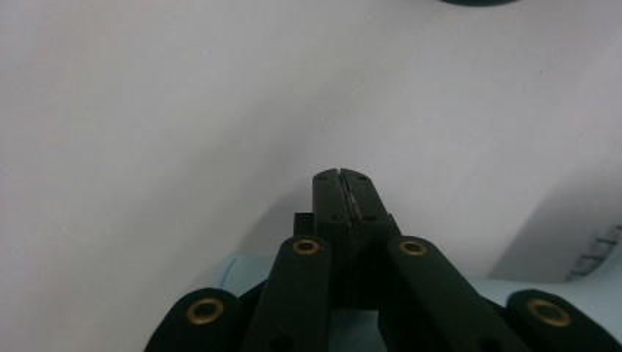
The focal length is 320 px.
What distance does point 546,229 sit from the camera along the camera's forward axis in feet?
0.370

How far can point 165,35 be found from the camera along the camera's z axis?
6.32 inches

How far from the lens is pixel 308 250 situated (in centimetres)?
7.4

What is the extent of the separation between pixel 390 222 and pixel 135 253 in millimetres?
101

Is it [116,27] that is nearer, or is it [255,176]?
[255,176]

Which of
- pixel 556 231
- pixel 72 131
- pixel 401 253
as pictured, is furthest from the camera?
pixel 72 131

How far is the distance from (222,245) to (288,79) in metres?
0.078

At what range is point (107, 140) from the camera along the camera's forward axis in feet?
0.467

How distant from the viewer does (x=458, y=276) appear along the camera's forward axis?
0.208ft

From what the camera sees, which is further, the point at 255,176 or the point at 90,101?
the point at 90,101

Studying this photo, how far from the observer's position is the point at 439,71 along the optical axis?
13.9 cm

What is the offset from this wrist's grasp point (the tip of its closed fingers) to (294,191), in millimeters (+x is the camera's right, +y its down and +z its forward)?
(-17, 0, 14)

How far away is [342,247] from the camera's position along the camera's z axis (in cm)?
7.9

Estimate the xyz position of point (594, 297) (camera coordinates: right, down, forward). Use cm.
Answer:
(8.8, 3.7, 9.7)

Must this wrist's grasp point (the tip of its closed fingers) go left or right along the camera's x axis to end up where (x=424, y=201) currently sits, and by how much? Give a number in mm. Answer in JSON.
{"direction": "right", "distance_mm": 33}

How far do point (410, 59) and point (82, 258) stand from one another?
0.161m

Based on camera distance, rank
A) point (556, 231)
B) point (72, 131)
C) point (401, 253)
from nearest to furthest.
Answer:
point (401, 253) → point (556, 231) → point (72, 131)

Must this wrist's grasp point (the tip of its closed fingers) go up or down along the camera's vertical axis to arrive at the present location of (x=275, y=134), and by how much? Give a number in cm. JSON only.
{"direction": "up", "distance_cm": 2.4}

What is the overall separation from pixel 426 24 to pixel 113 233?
165mm

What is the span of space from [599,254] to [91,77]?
8.90 inches

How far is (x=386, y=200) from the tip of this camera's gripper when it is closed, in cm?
2.1

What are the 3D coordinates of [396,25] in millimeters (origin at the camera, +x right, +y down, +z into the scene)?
(41, -71, 150)

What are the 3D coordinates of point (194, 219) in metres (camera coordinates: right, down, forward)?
(-0.046, 0.018, 0.126)

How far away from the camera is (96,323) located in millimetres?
116

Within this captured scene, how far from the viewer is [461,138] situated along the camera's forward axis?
12.7 cm

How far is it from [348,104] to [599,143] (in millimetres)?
98

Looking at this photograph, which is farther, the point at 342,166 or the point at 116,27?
the point at 116,27
